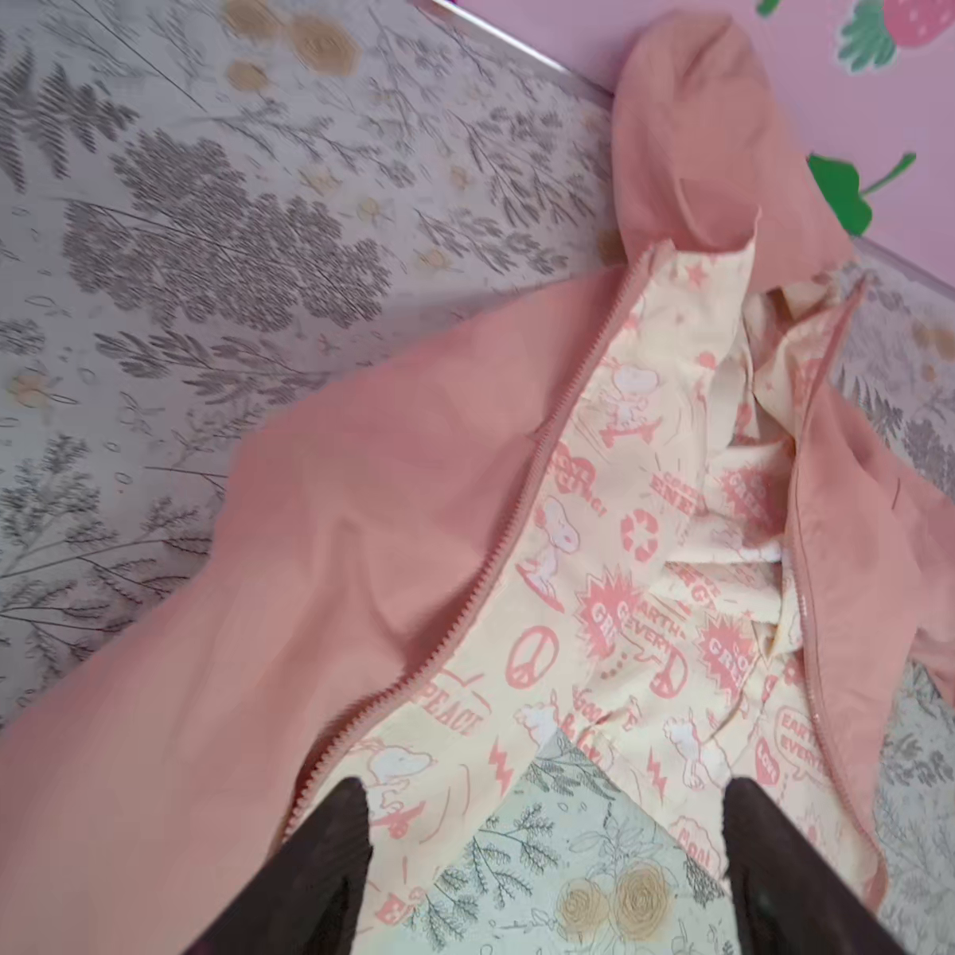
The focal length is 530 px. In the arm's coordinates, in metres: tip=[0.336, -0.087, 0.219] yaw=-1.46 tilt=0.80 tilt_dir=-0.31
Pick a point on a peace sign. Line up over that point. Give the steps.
Peace sign: pixel (537, 645)
Spot straight below the gripper: (409, 715)
Offset right in the image ~ 0.060 m
Offset up in the image ~ 0.026 m
Image right, in the arm's axes = (cos(yaw), sin(yaw)) = (cos(-1.46), sin(-1.46)) = (0.111, -0.994)
Image up, in the arm's axes = (-sin(yaw), cos(yaw)) = (0.994, 0.111)
Move = offset right * image right + offset up * image up = 0.060 * (0.111, -0.994) + 0.026 * (0.994, 0.111) = (0.033, -0.057) m
Target = tip + move = (0.336, -0.087) + (0.033, -0.057) = (0.369, -0.144) m
Distance to move = sqrt(0.033**2 + (-0.057)**2) = 0.066 m
Lined up to begin with (within 0.02 m)? 0.066 >= 0.02, so no
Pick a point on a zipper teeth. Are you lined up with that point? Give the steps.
Zipper teeth: pixel (644, 270)
Spot straight below the gripper: (409, 715)
Offset right in the image ~ 0.117 m
Offset up in the image ~ 0.221 m
Image right, in the arm's axes = (cos(yaw), sin(yaw)) = (cos(-1.46), sin(-1.46)) = (0.111, -0.994)
Image up, in the arm's axes = (-sin(yaw), cos(yaw)) = (0.994, 0.111)
Move = offset right * image right + offset up * image up = 0.117 * (0.111, -0.994) + 0.221 * (0.994, 0.111) = (0.233, -0.092) m
Target = tip + move = (0.336, -0.087) + (0.233, -0.092) = (0.569, -0.179) m
Distance to move = sqrt(0.233**2 + (-0.092)**2) = 0.251 m
Lined up (within 0.02 m)? 0.251 >= 0.02, so no
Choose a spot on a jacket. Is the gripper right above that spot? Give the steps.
Jacket: pixel (585, 525)
Spot straight below the gripper: (409, 715)
Offset right in the image ~ 0.093 m
Offset up in the image ~ 0.086 m
Image right, in the arm's axes = (cos(yaw), sin(yaw)) = (cos(-1.46), sin(-1.46)) = (0.111, -0.994)
Image up, in the arm's axes = (-sin(yaw), cos(yaw)) = (0.994, 0.111)
Move = offset right * image right + offset up * image up = 0.093 * (0.111, -0.994) + 0.086 * (0.994, 0.111) = (0.096, -0.083) m
Target = tip + move = (0.336, -0.087) + (0.096, -0.083) = (0.432, -0.170) m
Distance to move = sqrt(0.096**2 + (-0.083)**2) = 0.127 m
Lined up (within 0.02 m)? 0.127 >= 0.02, so no
